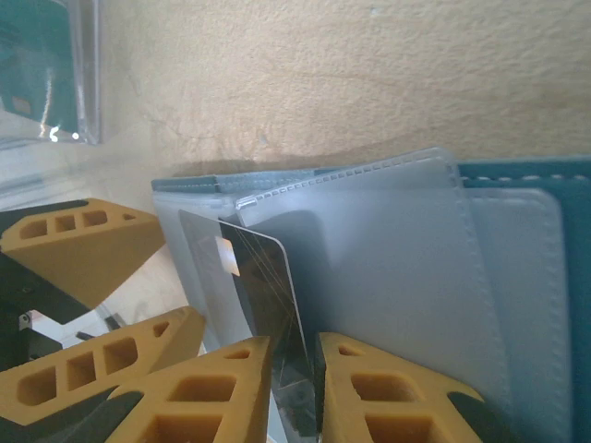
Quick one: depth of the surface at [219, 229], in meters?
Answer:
approximately 0.099 m
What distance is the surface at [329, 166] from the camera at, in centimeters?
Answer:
approximately 7.9 cm
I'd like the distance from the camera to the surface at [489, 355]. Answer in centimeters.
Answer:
approximately 6.2 cm
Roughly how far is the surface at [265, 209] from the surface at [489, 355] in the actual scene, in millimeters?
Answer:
approximately 55 mm
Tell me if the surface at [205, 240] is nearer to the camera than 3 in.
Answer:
nope
